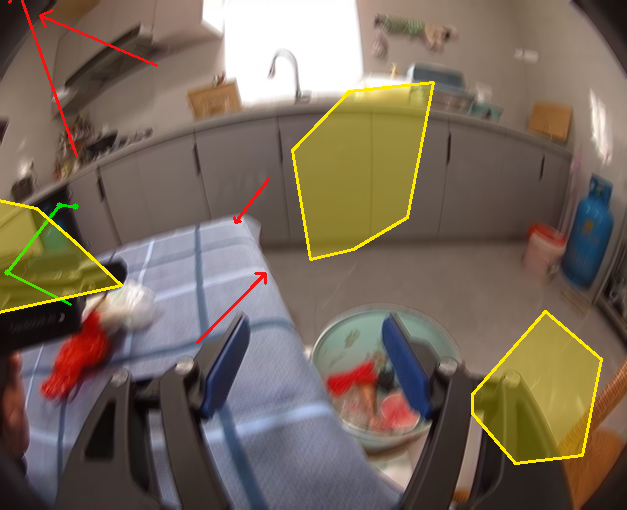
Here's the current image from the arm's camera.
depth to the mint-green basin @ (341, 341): 38.6 centimetres
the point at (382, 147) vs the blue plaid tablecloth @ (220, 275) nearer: The blue plaid tablecloth @ (220, 275)
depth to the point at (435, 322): 83.5 centimetres
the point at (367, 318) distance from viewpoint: 38.6 centimetres
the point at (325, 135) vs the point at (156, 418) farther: The point at (325, 135)
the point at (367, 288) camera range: 104.4 centimetres
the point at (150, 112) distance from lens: 132.3 centimetres
